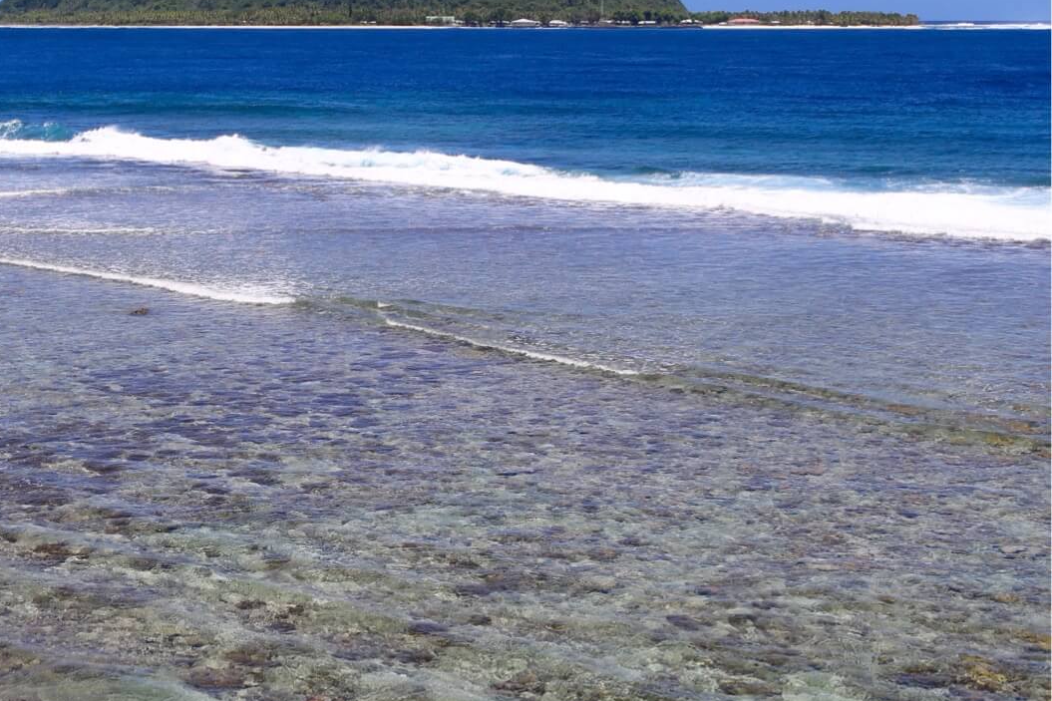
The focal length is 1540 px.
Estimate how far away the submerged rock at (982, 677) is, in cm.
593.8
